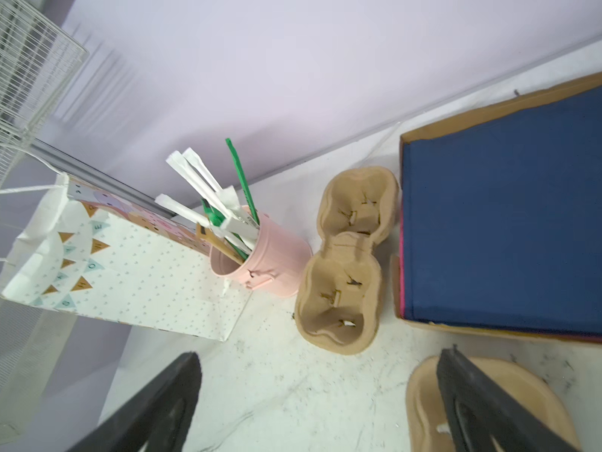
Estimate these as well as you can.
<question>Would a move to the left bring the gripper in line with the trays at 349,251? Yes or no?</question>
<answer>no</answer>
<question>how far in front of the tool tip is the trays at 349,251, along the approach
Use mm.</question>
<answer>185 mm.</answer>
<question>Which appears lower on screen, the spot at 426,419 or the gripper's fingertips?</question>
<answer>The spot at 426,419.</answer>
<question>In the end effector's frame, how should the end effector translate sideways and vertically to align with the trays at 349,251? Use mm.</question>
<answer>42 mm right, 77 mm down.</answer>
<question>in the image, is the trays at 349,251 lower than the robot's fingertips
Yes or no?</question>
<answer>No.</answer>
